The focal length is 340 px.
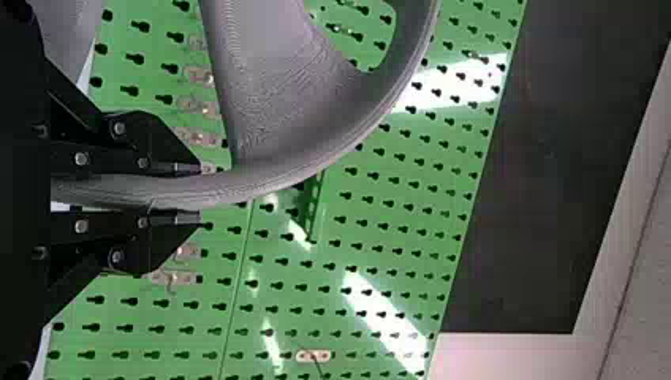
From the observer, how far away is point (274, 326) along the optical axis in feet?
2.219

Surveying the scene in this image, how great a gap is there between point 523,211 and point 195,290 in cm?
84.9

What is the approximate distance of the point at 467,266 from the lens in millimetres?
912

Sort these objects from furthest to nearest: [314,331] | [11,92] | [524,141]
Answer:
[524,141]
[314,331]
[11,92]

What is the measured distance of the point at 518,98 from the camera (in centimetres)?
86.8

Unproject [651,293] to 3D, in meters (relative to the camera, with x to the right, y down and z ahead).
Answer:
(1.062, 0.340, 1.142)

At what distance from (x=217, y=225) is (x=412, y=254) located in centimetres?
41.5

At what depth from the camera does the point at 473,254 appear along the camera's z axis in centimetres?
91.1

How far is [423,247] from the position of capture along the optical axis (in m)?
0.764

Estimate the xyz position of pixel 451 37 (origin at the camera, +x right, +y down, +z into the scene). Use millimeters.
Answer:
(237, -323, 703)

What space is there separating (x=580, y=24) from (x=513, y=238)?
0.590 meters

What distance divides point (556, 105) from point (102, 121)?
1.066 m

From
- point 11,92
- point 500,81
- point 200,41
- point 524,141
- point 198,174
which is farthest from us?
point 524,141

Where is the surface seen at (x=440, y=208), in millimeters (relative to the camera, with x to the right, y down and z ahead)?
(231, 33, 763)

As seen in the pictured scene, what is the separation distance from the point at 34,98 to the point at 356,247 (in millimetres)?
669

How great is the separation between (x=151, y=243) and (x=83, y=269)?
0.022 metres

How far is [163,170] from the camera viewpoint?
4.98 inches

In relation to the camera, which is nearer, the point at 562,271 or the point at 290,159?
the point at 290,159

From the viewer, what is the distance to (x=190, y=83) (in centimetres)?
55.6

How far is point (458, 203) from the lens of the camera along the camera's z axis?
77.7cm

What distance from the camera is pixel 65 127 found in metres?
0.109

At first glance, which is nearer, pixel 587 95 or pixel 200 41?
pixel 200 41

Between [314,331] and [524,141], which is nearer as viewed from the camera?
[314,331]
